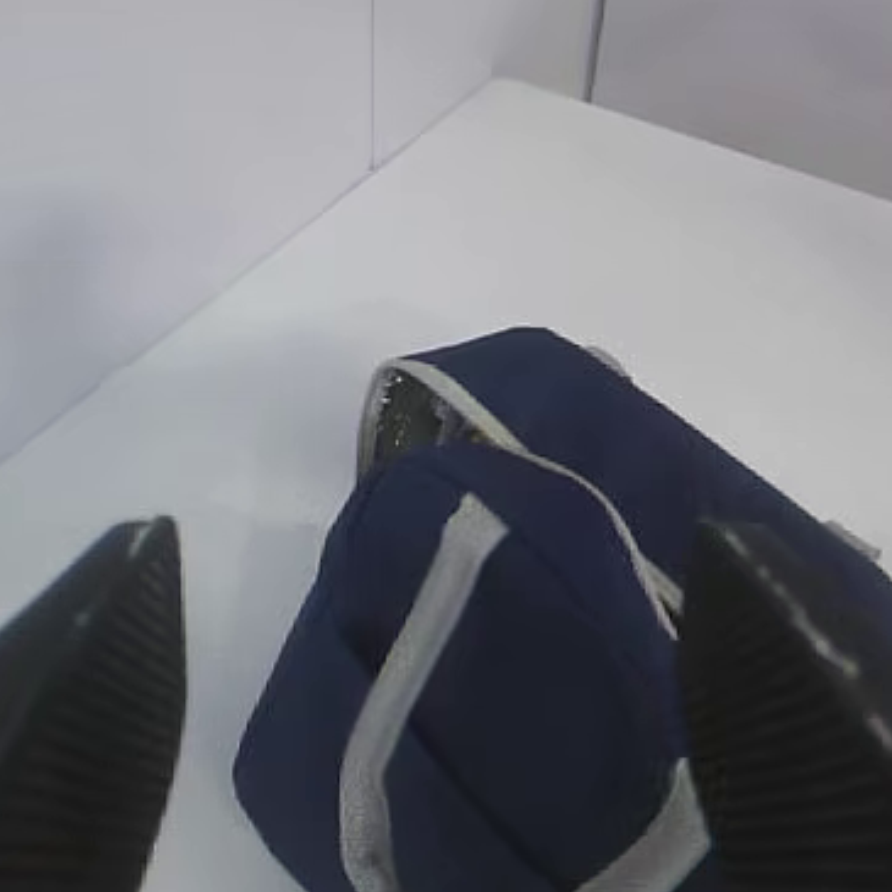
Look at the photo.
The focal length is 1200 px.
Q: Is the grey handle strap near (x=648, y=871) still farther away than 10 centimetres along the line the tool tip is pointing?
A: Yes.
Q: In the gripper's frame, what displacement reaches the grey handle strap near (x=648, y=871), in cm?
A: right: 6.0; down: 19.2; forward: 14.9
